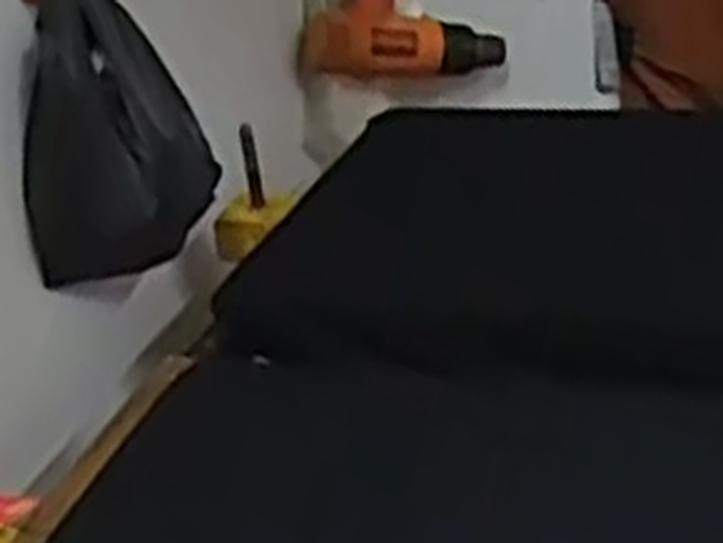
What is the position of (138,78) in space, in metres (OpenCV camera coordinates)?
(-0.164, -0.143, 1.126)

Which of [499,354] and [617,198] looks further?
[617,198]

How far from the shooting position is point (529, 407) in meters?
1.007

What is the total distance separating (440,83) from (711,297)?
0.611m

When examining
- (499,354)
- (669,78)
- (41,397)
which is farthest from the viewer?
(669,78)

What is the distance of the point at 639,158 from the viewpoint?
1.193 m

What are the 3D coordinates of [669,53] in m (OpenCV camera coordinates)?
(0.330, -0.234, 1.605)

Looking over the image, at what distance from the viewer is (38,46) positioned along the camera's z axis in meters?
1.134

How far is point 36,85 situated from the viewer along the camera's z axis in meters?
1.139

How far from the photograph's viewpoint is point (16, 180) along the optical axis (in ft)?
3.851

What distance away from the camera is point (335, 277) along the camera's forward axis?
1.035 meters

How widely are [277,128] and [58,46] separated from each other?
0.543 metres

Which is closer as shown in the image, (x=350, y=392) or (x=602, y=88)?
(x=350, y=392)

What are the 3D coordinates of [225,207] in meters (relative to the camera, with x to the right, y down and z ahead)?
(-0.115, -0.054, 1.290)

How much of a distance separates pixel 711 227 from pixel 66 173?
48.8 centimetres

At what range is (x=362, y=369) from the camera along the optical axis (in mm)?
1058

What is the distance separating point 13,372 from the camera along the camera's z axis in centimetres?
122.2

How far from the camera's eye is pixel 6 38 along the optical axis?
1.133 meters

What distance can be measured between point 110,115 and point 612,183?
389 millimetres

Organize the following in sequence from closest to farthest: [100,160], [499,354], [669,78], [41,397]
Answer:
1. [499,354]
2. [100,160]
3. [41,397]
4. [669,78]

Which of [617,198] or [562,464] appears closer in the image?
[562,464]

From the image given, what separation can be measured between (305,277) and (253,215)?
241 millimetres

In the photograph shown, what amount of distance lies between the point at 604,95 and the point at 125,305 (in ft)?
1.885
